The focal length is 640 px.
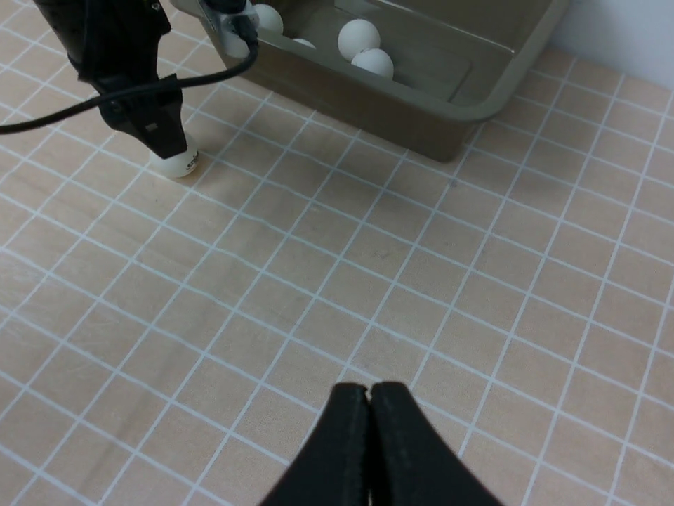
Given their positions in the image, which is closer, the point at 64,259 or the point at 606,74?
the point at 64,259

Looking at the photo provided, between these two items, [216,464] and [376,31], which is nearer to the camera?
[216,464]

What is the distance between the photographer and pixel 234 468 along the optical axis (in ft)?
1.377

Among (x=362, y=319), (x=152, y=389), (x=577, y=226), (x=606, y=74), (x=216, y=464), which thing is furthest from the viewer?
(x=606, y=74)

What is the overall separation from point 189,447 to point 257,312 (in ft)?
0.355

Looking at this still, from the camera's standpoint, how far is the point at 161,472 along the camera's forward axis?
41.9 cm

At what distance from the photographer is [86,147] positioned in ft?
1.866

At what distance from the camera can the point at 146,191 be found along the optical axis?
54.4 cm

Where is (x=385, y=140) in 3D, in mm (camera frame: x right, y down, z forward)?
(44, -101, 575)

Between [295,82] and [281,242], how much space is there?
0.491 feet

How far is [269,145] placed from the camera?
22.53 inches

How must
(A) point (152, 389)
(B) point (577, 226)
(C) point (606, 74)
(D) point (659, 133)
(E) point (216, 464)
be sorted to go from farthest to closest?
(C) point (606, 74) → (D) point (659, 133) → (B) point (577, 226) → (A) point (152, 389) → (E) point (216, 464)

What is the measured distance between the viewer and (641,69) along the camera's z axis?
2.012 ft

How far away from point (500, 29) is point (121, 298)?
436 millimetres

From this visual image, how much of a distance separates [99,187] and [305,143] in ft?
0.593

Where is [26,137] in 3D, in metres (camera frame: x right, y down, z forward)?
(-0.276, -0.102, 0.575)

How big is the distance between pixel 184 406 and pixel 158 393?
22mm

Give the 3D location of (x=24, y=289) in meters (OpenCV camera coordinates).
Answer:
(-0.239, 0.028, 0.493)

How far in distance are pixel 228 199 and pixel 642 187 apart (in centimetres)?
35.5

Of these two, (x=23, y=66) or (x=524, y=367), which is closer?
(x=524, y=367)

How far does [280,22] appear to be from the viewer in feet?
1.996

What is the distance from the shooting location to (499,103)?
0.474 meters

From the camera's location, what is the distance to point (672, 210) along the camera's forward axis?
534 millimetres
